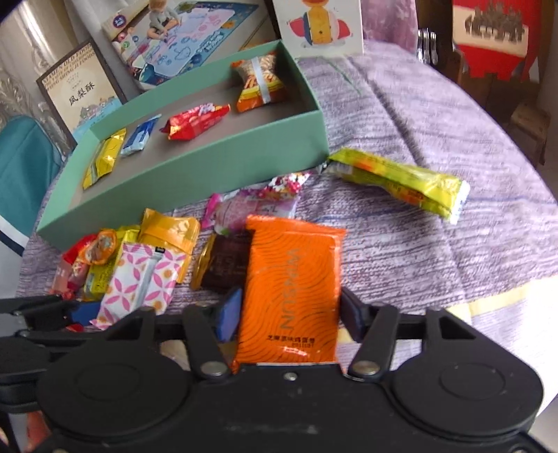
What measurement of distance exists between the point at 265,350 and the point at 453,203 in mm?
153

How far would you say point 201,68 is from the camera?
0.329 metres

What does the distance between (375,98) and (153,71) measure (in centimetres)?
44.3

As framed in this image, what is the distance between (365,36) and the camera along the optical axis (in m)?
0.441

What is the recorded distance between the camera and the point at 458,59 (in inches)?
19.89

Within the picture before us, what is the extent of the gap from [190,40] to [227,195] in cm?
38.2

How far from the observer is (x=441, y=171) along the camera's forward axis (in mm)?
195

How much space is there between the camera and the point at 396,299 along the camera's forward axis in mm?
155

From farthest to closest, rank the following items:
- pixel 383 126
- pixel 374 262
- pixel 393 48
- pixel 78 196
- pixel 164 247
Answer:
1. pixel 393 48
2. pixel 78 196
3. pixel 383 126
4. pixel 164 247
5. pixel 374 262

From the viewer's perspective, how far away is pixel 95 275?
0.654ft

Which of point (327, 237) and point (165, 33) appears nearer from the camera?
point (327, 237)

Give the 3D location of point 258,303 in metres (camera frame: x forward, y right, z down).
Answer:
(0.125, -0.015, 0.037)

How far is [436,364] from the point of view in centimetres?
5.1

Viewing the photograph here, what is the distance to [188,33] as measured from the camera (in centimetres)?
36.0

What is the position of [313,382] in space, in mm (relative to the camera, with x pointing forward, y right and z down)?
(52, 6, 35)

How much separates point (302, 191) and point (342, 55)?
0.310 metres

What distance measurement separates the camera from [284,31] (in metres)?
0.341

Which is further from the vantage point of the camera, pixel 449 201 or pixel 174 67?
pixel 174 67

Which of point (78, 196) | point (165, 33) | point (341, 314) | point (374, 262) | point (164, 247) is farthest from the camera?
point (165, 33)

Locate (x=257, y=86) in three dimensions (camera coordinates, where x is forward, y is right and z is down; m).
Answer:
(0.286, -0.039, -0.178)

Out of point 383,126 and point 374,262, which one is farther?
point 383,126

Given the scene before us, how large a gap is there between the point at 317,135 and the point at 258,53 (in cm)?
23.7

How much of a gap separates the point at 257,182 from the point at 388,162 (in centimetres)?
11.8
